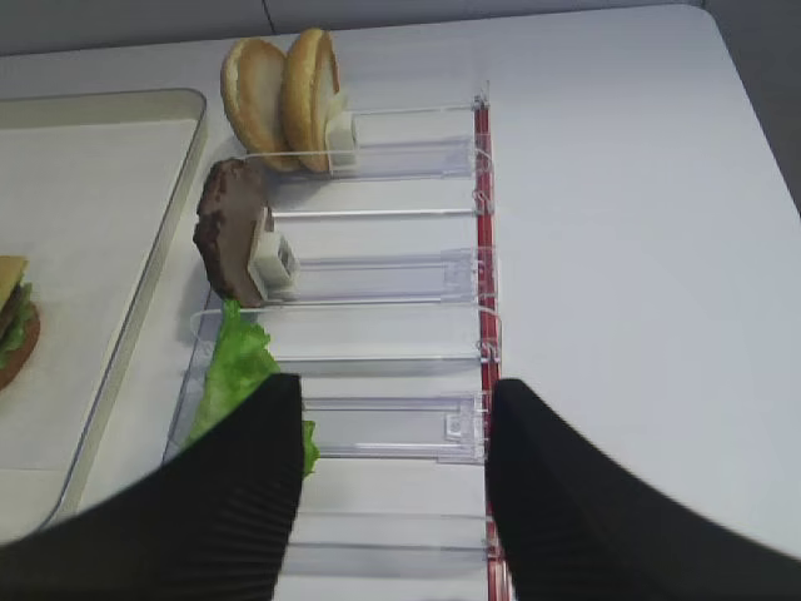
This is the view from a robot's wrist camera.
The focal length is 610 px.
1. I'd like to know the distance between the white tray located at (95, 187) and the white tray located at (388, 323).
0.277 metres
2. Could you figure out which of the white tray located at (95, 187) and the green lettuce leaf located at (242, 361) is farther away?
The white tray
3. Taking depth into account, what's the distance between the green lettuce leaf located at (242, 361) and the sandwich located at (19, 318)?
0.198 metres
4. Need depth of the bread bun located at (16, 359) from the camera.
0.387 metres
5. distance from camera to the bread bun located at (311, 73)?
0.390 metres
